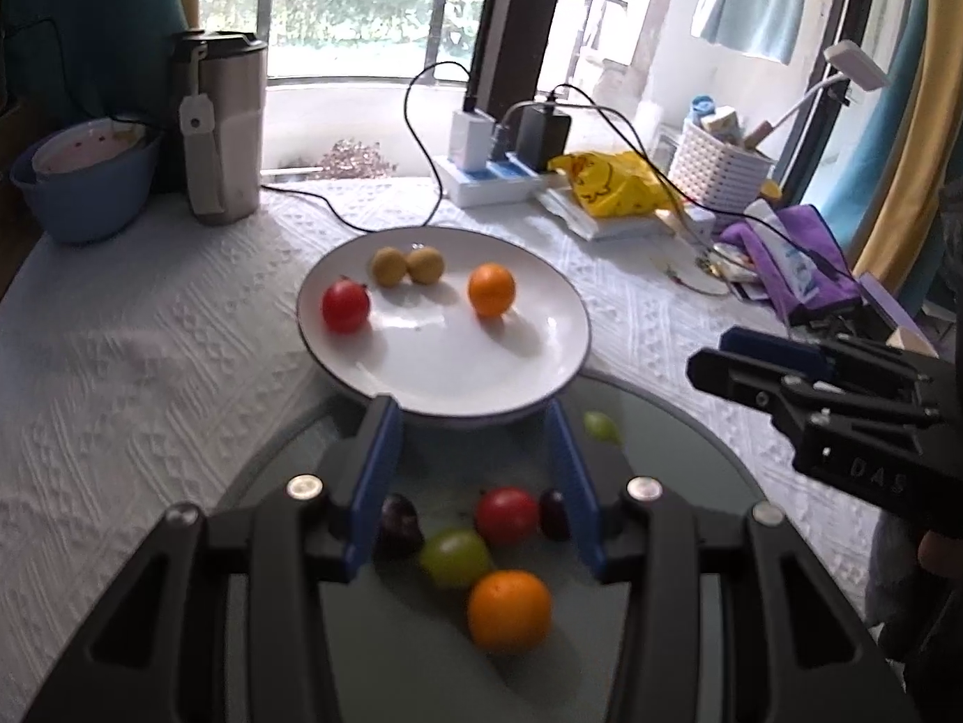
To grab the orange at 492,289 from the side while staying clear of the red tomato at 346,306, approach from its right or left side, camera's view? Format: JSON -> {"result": "right"}
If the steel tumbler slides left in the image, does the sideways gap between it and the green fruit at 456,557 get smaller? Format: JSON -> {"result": "no"}
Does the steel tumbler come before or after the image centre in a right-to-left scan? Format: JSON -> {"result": "after"}
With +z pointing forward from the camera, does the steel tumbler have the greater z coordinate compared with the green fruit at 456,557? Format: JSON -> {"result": "yes"}
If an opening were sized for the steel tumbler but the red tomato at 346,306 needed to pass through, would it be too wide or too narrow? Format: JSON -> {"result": "too wide"}
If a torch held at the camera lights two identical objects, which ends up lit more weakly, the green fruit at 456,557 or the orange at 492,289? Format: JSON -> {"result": "the orange"}
